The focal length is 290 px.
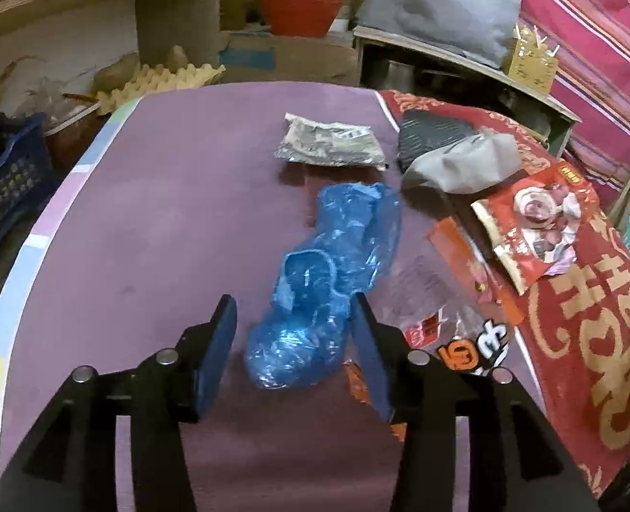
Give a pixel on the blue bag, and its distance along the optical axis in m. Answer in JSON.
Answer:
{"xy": [330, 279], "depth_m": 0.130}

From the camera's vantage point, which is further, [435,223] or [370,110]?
[370,110]

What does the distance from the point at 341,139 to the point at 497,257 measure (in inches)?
6.83

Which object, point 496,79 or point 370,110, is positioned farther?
point 496,79

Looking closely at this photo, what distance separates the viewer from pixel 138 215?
192 millimetres

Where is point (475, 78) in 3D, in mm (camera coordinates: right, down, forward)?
(600, -618, 809)

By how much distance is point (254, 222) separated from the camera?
200 mm

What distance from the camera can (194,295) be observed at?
0.521 ft

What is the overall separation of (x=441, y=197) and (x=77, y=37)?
78.3 cm

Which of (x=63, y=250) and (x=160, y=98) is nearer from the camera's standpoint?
(x=63, y=250)

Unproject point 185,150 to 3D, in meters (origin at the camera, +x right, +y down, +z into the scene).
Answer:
(-0.124, -0.101, 0.251)

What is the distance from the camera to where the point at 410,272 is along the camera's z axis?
0.19 m

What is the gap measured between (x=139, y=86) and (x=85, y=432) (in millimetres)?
707

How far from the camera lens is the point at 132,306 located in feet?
0.48

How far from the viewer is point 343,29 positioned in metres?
0.75

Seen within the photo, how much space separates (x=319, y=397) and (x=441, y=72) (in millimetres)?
999

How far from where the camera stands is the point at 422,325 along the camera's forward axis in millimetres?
163

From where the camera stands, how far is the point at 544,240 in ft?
0.57
